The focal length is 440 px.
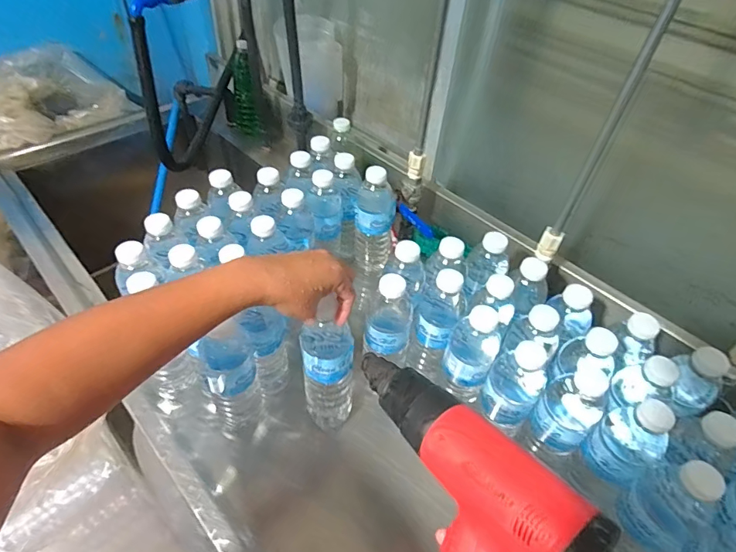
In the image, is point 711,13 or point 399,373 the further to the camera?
point 711,13

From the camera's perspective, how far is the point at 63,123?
1108mm

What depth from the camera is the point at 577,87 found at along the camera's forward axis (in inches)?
31.65

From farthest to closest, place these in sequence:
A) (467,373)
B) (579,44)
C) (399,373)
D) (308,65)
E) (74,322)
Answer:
(308,65) → (579,44) → (467,373) → (399,373) → (74,322)

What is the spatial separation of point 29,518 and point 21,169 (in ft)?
2.632

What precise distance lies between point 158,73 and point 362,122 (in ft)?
1.968

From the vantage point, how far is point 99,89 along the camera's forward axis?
1198 mm

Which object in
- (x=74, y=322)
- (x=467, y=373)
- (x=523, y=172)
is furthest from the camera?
(x=523, y=172)

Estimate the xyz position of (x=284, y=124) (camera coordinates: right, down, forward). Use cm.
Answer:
(-20.3, -36.7, 106.6)

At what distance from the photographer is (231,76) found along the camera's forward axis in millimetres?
1086

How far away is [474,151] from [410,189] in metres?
0.232

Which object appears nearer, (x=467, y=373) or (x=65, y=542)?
(x=467, y=373)

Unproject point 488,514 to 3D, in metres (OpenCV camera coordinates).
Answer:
(0.093, 0.185, 0.343)

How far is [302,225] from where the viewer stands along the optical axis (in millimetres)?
664

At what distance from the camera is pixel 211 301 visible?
0.357 m

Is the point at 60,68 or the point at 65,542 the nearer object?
the point at 65,542

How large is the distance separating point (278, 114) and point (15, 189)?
604 mm

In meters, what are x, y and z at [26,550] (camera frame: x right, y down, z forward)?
(-0.483, 0.389, 0.624)

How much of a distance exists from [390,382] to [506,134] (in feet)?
2.055

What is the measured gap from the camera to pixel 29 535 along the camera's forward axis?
60.2cm

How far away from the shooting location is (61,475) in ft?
1.980

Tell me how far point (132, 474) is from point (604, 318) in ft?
2.596

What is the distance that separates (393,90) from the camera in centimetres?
95.8
